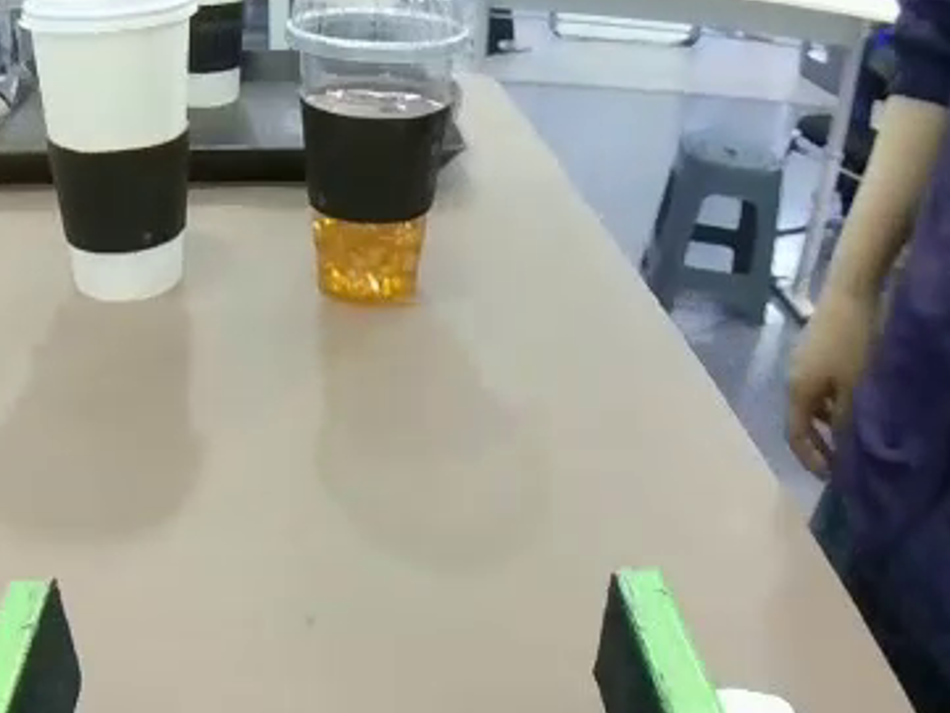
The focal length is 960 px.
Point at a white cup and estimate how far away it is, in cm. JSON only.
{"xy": [111, 32], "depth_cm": 42.7}
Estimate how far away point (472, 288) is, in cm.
53.8
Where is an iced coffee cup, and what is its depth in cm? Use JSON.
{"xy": [380, 32], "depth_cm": 43.5}
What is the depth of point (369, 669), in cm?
30.0
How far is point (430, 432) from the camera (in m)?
0.418
